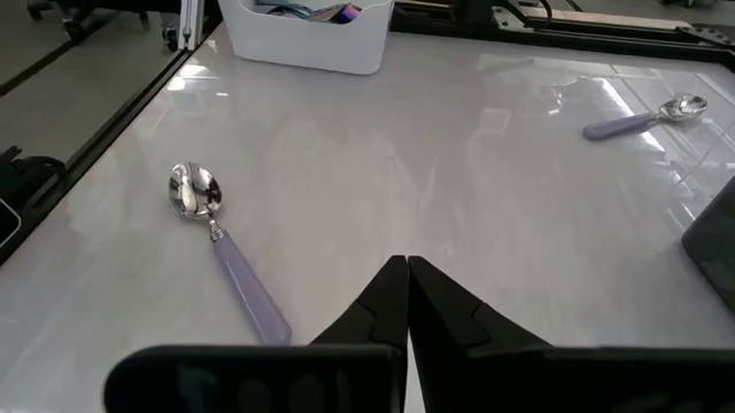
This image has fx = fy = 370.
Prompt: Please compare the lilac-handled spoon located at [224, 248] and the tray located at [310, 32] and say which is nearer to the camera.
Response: The lilac-handled spoon

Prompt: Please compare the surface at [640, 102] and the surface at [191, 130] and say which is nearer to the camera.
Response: The surface at [191, 130]

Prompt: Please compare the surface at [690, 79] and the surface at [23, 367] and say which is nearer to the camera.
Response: The surface at [23, 367]

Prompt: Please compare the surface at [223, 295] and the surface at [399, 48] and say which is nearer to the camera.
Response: The surface at [223, 295]

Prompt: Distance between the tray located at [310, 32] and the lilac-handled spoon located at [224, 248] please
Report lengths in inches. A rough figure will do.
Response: About 10 inches

